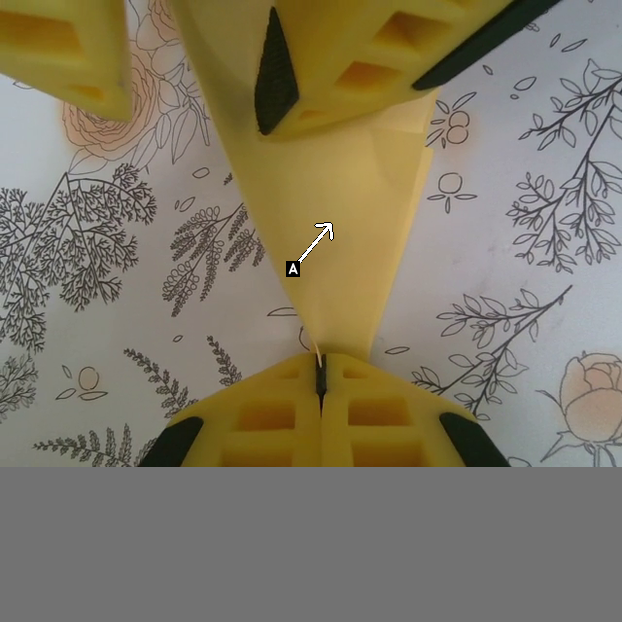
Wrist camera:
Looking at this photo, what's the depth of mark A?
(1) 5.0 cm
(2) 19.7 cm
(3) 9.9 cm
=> 3
